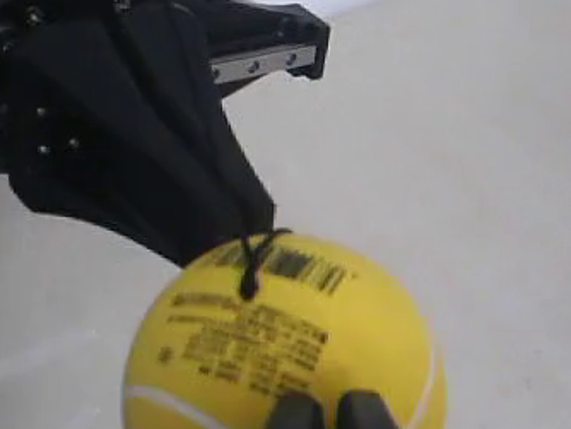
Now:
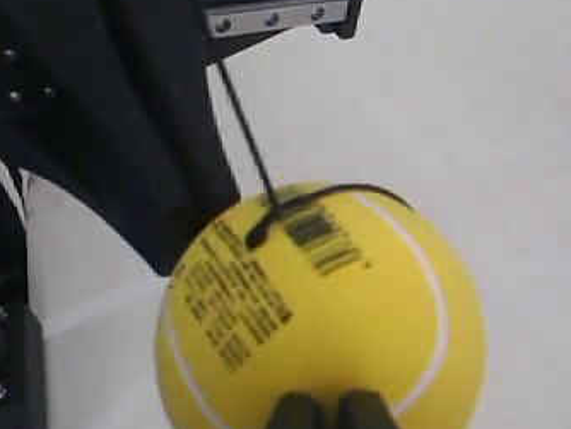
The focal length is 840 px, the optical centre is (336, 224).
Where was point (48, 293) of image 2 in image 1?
out of view
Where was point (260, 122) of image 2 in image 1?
hidden
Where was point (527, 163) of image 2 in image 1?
[432, 230]
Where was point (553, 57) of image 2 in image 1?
[456, 131]
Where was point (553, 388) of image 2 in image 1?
out of view
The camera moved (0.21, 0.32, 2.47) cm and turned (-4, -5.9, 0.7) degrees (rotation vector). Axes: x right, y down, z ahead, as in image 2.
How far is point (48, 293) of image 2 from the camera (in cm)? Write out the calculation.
Same point in image 1: out of view, so can't triangulate
Depth by eye ≈ 58.3 cm
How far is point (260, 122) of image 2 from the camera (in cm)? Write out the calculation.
Same point in image 1: hidden, so can't triangulate
Depth by eye ≈ 70.6 cm
